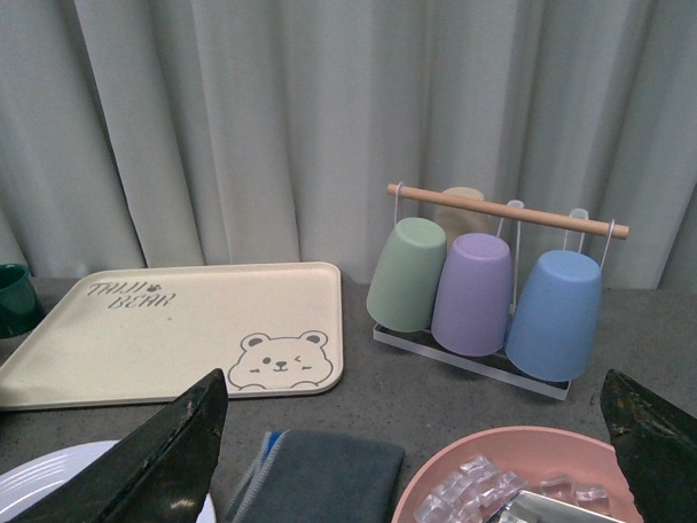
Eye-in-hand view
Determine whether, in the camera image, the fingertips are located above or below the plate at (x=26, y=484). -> In the camera image, the fingertips are above the plate at (x=26, y=484).
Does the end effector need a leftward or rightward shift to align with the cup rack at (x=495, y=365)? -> Easy: right.
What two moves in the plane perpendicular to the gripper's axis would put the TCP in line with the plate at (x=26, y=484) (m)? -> The gripper should go 0.285 metres left and 0.259 metres down.
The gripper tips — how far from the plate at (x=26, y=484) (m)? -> I'd put it at 0.416 metres.
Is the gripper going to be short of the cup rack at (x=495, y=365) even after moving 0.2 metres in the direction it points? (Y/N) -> Y
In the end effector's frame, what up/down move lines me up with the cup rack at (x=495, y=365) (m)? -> You'd move 0.261 metres down.
